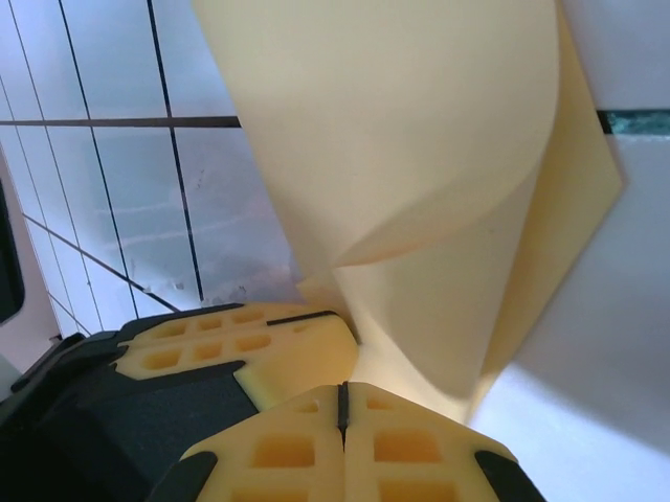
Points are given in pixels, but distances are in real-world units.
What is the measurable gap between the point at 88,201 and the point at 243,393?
0.250 metres

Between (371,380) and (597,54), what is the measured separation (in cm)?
10.2

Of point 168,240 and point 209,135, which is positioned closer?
point 209,135

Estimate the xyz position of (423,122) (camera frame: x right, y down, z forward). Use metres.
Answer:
(0.020, -0.030, 0.093)

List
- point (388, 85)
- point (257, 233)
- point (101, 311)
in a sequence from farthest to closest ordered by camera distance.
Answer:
point (101, 311), point (257, 233), point (388, 85)

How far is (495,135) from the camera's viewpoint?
83 millimetres

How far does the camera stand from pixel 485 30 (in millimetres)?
78

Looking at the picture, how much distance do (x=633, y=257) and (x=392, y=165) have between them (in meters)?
0.054

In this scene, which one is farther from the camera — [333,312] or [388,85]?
[333,312]

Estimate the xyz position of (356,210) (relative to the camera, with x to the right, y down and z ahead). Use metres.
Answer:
(0.006, -0.012, 0.115)

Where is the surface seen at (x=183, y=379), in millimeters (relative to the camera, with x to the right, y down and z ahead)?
(-36, 30, 99)

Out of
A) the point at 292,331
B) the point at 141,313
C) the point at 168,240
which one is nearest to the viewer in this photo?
the point at 292,331

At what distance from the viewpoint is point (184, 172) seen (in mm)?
177

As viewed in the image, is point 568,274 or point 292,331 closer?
point 568,274

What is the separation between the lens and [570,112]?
0.073 metres

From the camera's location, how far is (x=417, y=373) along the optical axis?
0.117m

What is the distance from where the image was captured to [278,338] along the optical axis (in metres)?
0.114

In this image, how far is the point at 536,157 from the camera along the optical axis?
0.258 ft

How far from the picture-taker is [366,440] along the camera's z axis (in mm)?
67

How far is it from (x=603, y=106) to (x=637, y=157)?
0.010 metres

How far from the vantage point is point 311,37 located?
10.8 centimetres

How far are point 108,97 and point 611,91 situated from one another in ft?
0.730
